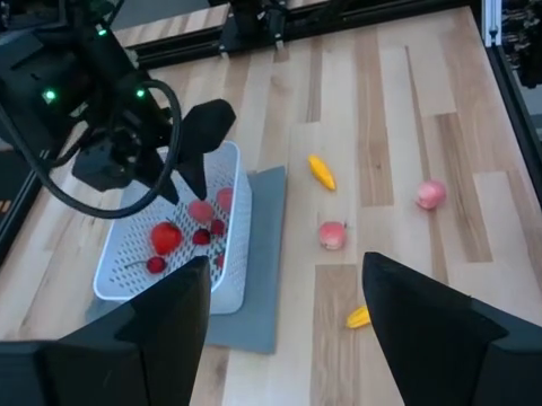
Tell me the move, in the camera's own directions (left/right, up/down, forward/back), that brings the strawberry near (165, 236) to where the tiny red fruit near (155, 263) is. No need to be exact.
1cm to the left, 3cm down and 1cm back

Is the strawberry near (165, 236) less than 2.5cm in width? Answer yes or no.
no

